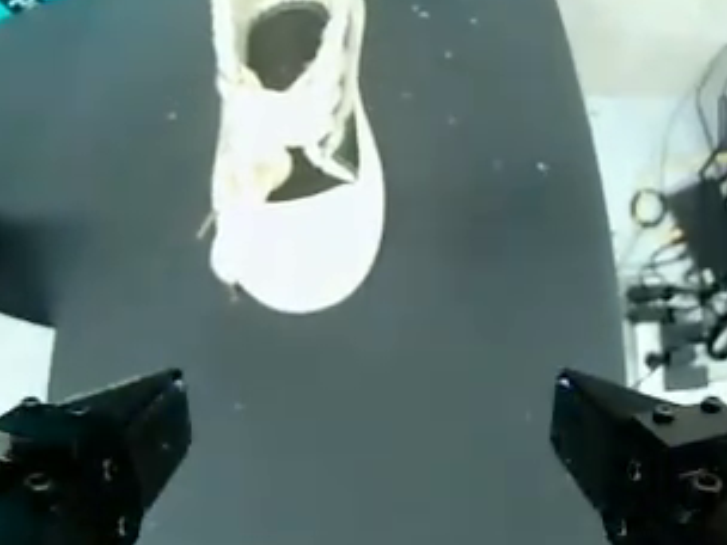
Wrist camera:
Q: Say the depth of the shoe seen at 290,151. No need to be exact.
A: 244 mm.
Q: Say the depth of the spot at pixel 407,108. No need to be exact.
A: 315 mm.
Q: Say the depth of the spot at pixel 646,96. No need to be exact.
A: 1051 mm.
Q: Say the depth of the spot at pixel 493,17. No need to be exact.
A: 325 mm.
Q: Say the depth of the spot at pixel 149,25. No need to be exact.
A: 380 mm.
